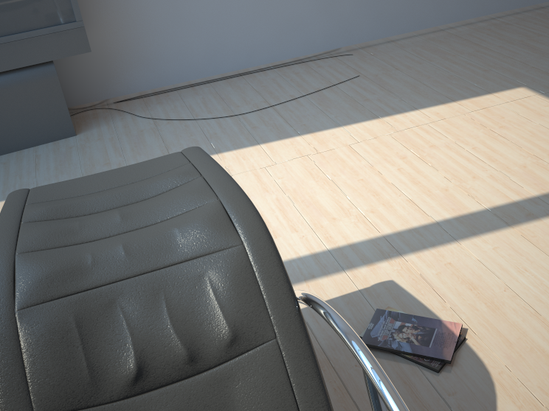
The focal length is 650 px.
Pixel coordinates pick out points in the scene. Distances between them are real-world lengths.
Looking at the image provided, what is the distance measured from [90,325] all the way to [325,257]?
1.34 metres

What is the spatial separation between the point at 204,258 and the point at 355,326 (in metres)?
0.88

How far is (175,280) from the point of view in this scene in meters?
1.64

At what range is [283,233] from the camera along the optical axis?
2.95 m

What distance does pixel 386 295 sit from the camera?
2467 mm

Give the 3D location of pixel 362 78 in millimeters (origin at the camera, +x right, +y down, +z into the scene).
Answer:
(621, -897, 4571)

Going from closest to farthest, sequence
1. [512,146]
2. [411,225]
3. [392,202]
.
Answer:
[411,225] < [392,202] < [512,146]

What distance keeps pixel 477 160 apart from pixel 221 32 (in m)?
2.31

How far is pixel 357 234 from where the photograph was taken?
112 inches

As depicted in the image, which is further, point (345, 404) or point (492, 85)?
point (492, 85)

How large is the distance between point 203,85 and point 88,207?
121 inches

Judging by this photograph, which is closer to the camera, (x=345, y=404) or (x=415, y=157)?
(x=345, y=404)

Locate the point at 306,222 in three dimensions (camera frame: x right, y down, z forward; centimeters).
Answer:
(15, 8, 300)

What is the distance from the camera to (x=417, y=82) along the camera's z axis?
4.36 m

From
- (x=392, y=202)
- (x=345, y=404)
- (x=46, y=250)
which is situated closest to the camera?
(x=46, y=250)

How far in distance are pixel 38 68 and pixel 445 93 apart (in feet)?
8.36

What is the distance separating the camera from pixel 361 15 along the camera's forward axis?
16.6 ft

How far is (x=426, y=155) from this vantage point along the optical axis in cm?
342

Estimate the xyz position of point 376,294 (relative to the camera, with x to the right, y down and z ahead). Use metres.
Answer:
(0.39, 0.34, 2.48)

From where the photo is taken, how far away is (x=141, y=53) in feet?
15.3

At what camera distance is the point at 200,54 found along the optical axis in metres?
4.81

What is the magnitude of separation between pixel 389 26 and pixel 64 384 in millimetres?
4346

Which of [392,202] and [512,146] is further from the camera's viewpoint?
[512,146]
